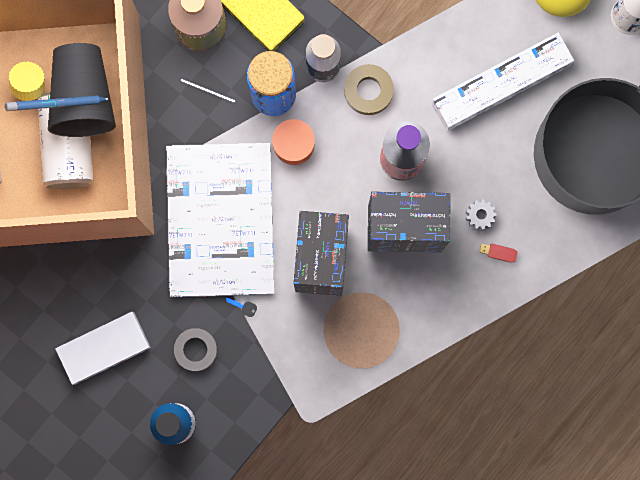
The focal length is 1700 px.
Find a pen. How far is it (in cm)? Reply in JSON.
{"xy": [53, 103], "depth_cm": 211.7}
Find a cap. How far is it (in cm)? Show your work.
Pixel: (26, 81)
Edges: (9, 81), (44, 81)
Size in pixels = 44 - 9 = 35 px
Actual size ~ 4.5 cm
Distance from the camera = focal length * actual size / size in pixels = 1700 * 4.5 / 35 = 218.6 cm
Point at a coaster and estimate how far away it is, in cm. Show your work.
Pixel: (361, 330)
Edges: (362, 292), (362, 368)
Size in pixels = 368 - 292 = 76 px
Actual size ~ 10.1 cm
Distance from the camera = focal length * actual size / size in pixels = 1700 * 10.1 / 76 = 225.9 cm
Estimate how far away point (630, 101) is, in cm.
226.8
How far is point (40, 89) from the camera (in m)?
2.23
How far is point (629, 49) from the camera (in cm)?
230.1
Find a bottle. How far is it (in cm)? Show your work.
Pixel: (172, 423)
Edges: (150, 424), (195, 424)
Size in pixels = 195 - 150 = 45 px
Actual size ~ 5.9 cm
Distance from the camera = focal length * actual size / size in pixels = 1700 * 5.9 / 45 = 222.9 cm
